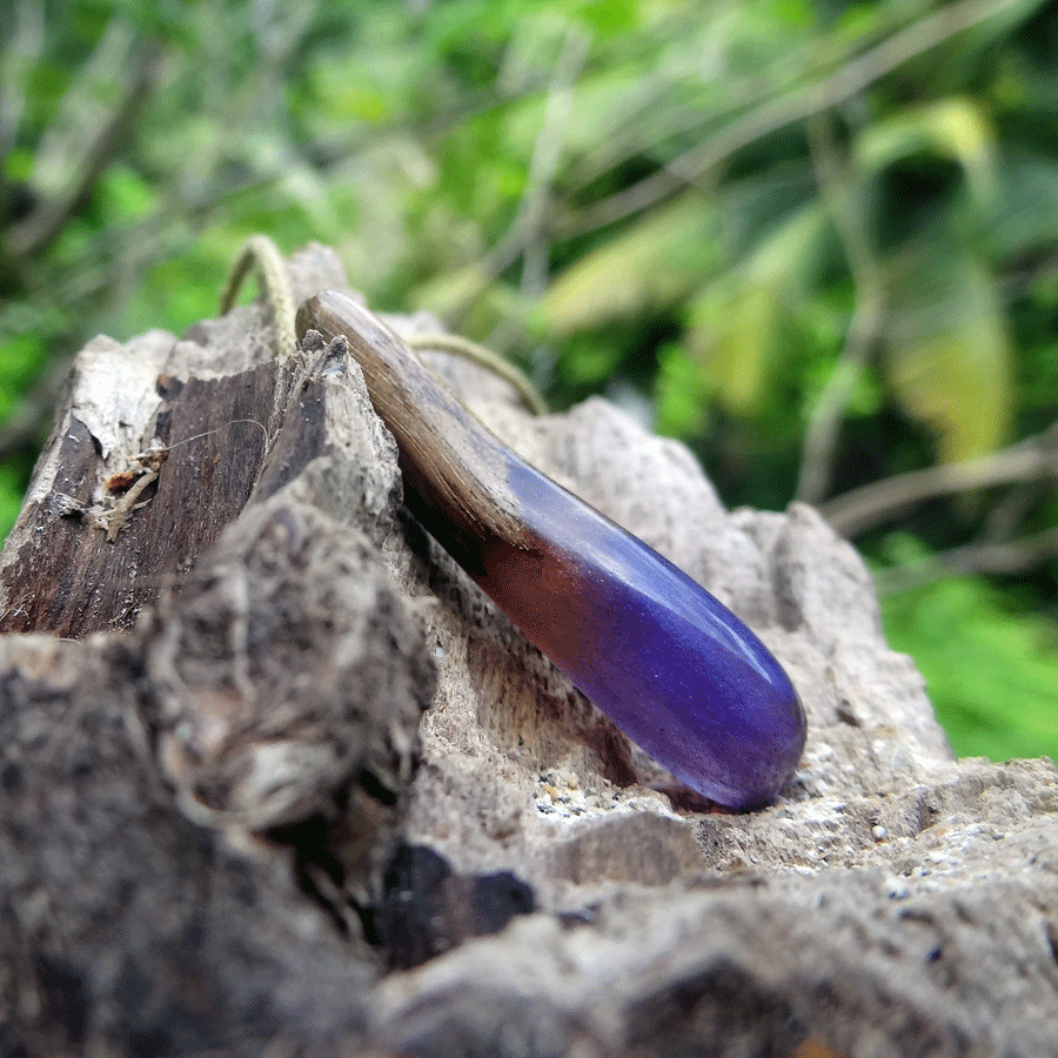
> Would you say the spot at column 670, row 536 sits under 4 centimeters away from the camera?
No
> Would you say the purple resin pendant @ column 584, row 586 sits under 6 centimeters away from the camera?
No
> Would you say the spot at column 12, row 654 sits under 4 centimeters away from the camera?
No
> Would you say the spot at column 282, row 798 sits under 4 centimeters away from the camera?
No
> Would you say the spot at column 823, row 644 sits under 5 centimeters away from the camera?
No
